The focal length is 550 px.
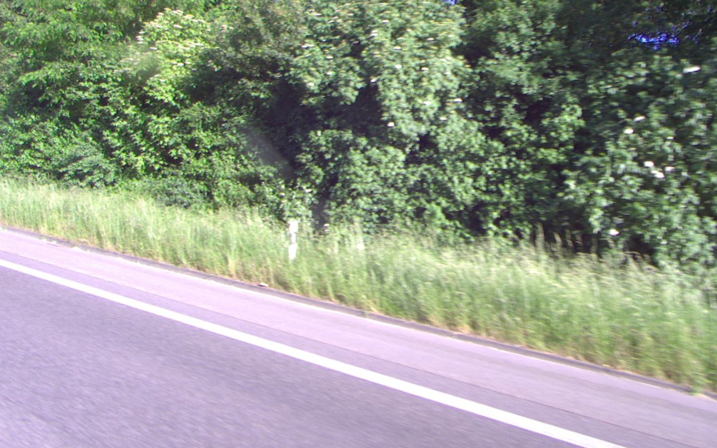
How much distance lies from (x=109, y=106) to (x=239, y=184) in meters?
7.45

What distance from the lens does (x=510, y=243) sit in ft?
36.1

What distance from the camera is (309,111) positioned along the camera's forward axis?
14949 mm

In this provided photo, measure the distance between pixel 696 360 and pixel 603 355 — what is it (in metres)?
1.07

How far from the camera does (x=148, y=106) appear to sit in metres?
19.0

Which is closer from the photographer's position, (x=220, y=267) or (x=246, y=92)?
(x=220, y=267)

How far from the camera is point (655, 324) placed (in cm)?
719

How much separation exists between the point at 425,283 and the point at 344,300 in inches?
59.4

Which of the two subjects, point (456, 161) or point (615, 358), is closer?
point (615, 358)

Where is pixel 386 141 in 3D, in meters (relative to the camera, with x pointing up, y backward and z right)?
(1.88, -12.93, 0.67)

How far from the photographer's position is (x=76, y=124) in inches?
799

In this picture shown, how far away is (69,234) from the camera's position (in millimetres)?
14176

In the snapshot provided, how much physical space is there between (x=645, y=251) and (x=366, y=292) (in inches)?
229

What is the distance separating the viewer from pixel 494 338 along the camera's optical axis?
801cm

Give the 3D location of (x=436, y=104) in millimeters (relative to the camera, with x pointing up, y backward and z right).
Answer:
(2583, -12242, 1758)

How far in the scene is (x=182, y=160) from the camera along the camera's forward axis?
1782 centimetres

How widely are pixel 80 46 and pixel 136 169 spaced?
485 centimetres

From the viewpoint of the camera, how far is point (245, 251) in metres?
11.3

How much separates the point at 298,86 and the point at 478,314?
821 cm

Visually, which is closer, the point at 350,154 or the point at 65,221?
the point at 350,154

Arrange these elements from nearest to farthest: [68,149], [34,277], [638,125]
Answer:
[34,277]
[638,125]
[68,149]

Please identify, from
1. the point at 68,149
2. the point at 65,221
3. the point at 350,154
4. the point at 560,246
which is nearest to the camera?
the point at 560,246

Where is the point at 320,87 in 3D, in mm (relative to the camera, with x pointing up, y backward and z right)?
(3101, -13031, -884)
